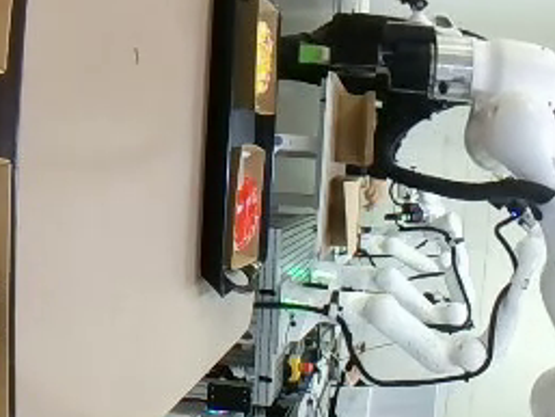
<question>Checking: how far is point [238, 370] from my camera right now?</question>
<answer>266.1 cm.</answer>
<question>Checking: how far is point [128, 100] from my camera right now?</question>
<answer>62.9 cm.</answer>
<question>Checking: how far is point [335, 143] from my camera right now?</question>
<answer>245.4 cm.</answer>
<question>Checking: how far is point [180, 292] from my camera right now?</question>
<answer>80.6 cm.</answer>
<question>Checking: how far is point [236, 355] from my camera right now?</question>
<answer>265.3 cm.</answer>
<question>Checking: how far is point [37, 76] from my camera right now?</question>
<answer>46.7 cm.</answer>
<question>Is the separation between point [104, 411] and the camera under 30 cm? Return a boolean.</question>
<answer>False</answer>
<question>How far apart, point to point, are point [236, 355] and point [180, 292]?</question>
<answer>189.4 cm.</answer>
